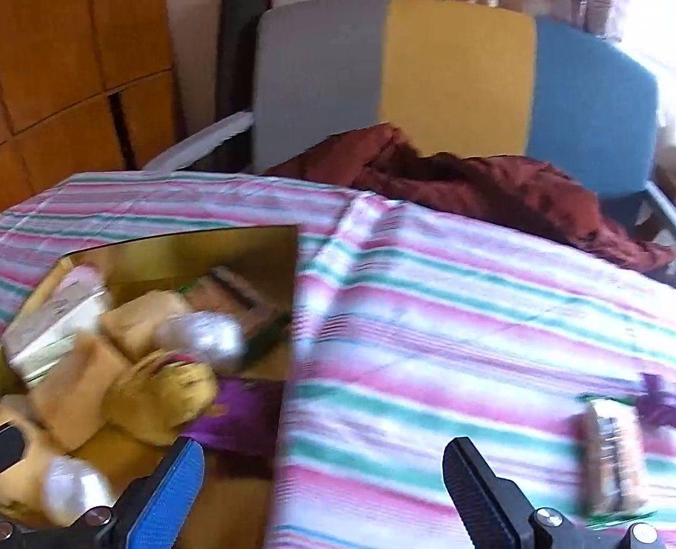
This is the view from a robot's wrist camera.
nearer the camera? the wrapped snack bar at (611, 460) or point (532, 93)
wrapped snack bar at (611, 460)
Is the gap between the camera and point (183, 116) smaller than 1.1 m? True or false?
False
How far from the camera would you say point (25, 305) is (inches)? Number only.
10.4
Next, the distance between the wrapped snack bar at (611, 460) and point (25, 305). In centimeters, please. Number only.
51.3
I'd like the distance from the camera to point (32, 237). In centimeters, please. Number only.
49.9
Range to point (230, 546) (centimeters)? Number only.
16.1
